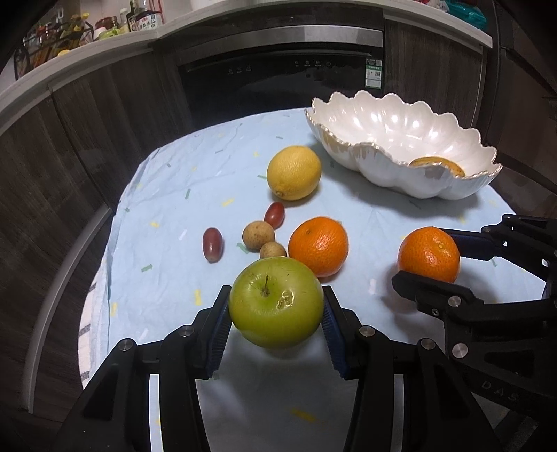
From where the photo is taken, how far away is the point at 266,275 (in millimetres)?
95

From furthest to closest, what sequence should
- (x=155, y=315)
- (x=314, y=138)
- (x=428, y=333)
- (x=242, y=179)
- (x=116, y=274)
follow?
(x=314, y=138)
(x=242, y=179)
(x=116, y=274)
(x=155, y=315)
(x=428, y=333)

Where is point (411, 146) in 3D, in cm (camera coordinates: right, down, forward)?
(22.2, -14.8, 27.5)

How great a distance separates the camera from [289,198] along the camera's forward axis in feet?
0.690

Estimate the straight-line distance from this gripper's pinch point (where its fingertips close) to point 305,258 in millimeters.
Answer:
32

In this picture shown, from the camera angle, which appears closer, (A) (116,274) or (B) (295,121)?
(A) (116,274)

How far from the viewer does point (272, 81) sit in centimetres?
47.4

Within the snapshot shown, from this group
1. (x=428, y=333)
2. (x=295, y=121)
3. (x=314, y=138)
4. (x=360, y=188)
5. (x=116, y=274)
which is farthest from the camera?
(x=295, y=121)

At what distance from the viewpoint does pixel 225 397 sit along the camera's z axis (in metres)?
0.109

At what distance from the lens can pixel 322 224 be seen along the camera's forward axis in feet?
0.501

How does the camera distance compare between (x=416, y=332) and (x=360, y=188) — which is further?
(x=360, y=188)

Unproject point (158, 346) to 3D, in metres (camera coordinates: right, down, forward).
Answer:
(-0.049, 0.046, 0.071)

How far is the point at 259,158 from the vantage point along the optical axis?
291 mm

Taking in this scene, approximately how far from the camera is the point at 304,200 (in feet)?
0.739

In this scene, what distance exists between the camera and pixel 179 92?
51.9 cm

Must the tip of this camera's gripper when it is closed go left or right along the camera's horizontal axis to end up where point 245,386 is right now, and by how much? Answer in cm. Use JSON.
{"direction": "left", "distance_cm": 1.9}

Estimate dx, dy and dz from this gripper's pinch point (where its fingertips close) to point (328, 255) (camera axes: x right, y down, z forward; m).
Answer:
(0.037, -0.021, 0.013)

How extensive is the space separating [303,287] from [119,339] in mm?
171

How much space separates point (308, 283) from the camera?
9.6cm

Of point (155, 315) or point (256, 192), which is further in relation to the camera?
point (256, 192)

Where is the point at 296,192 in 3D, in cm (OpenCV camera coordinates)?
(2.0, -4.2, 20.4)

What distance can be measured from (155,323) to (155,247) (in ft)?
0.285

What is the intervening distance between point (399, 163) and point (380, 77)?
1.480 feet

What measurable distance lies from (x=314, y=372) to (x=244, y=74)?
2.138ft

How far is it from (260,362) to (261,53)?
63.5 centimetres

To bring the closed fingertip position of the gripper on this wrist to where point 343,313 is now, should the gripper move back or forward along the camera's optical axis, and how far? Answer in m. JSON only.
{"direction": "back", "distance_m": 0.041}

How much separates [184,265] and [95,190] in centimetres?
39.5
